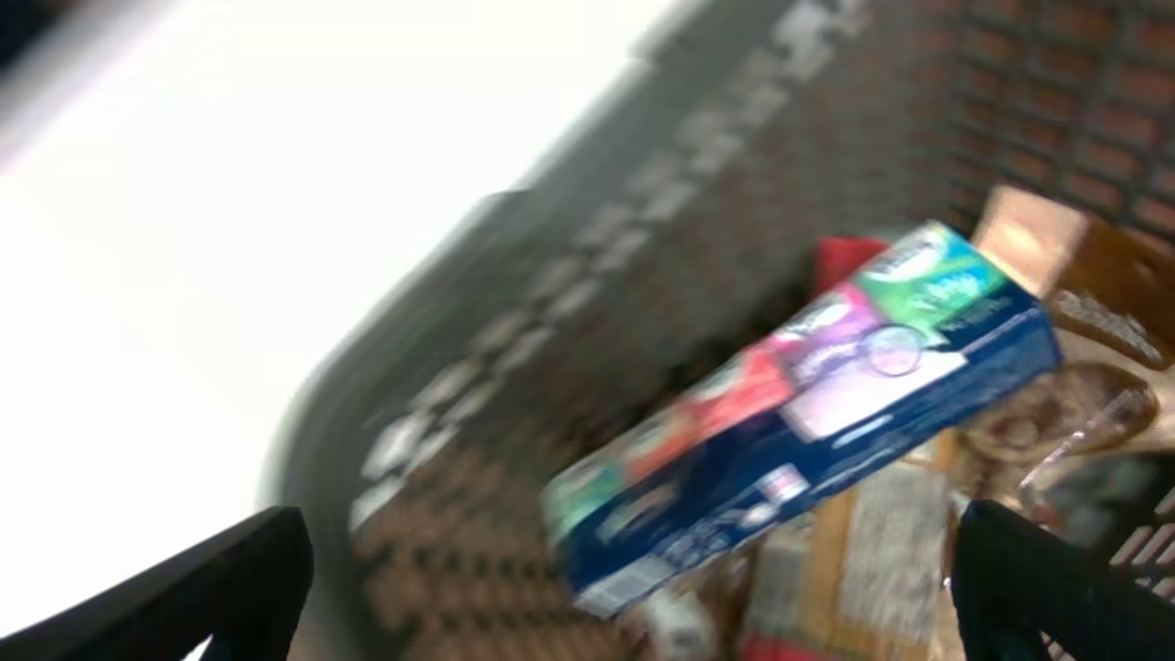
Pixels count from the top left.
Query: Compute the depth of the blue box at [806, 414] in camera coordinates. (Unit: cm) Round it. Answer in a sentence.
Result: From where the picture was taken, the blue box at [806, 414] is about 30 cm away.
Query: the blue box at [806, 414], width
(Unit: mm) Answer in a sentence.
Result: The width of the blue box at [806, 414] is 86 mm.
